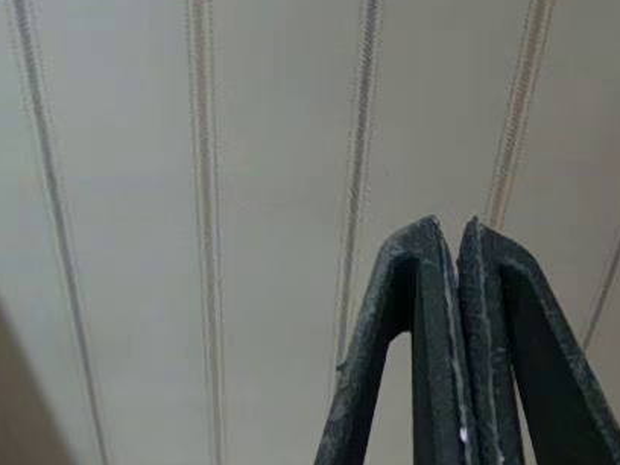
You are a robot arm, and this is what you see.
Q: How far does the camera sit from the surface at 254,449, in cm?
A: 114.4 cm
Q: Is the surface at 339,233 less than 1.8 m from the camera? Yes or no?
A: yes
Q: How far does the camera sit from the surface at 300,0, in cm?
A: 74.6 cm
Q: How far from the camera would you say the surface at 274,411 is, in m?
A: 1.094 m
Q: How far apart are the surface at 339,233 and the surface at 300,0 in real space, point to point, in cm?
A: 24.3 cm
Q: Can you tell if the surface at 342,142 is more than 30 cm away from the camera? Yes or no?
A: yes
